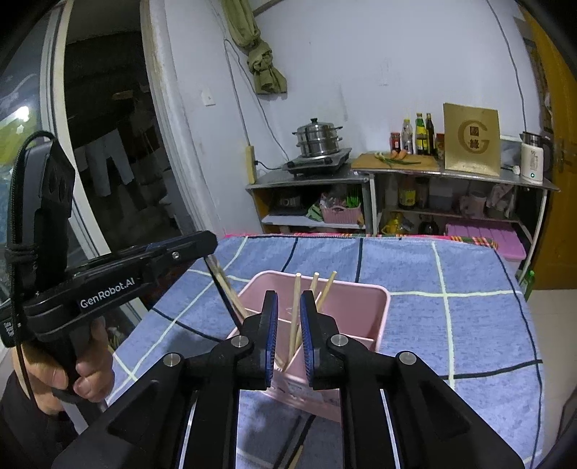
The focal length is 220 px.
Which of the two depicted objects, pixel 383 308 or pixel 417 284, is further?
pixel 417 284

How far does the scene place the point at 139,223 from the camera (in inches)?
105.98

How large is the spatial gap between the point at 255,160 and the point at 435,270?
1234 mm

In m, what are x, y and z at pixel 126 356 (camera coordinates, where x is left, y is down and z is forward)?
(0.333, 0.236, 0.322)

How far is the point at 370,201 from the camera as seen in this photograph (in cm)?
105.1

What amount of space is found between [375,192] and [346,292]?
0.957 metres

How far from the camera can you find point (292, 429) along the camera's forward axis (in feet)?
0.634

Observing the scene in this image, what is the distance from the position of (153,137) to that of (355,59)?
2.543m

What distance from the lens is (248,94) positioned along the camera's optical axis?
1.235 m

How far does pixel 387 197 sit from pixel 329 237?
37.91 inches

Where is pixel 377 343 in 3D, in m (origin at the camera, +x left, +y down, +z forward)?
(-0.068, 0.077, 0.147)

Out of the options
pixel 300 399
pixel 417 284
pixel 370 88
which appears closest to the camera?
pixel 300 399

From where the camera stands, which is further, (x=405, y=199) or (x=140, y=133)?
(x=140, y=133)

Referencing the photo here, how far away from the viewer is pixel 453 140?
27.27 inches

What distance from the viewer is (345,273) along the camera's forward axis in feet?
1.365

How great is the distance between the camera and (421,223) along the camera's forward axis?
4.208ft

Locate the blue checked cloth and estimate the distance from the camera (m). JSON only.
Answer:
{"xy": [468, 296], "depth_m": 0.276}

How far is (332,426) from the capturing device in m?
0.186

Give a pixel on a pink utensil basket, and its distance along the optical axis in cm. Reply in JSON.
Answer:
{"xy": [364, 310], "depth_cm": 20.8}
